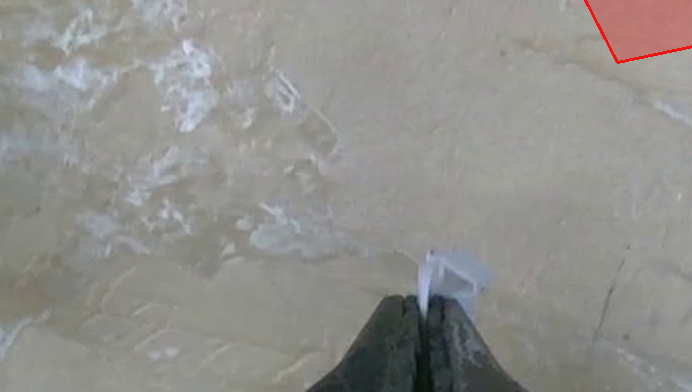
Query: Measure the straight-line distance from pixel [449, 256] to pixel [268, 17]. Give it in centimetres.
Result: Roughly 7.2 cm in a straight line.
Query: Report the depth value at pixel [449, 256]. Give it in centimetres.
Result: It's 20.1 cm away.
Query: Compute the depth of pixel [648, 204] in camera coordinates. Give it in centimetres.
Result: Maybe 19.3 cm.
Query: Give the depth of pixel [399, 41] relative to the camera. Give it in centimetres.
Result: Approximately 20.6 cm.
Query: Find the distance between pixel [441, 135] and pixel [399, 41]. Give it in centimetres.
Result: Around 2.5 cm.
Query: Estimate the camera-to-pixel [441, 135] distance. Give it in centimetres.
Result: It's about 20.3 cm away.
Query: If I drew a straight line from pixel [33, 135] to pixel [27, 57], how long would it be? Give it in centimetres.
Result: Approximately 2.0 cm.
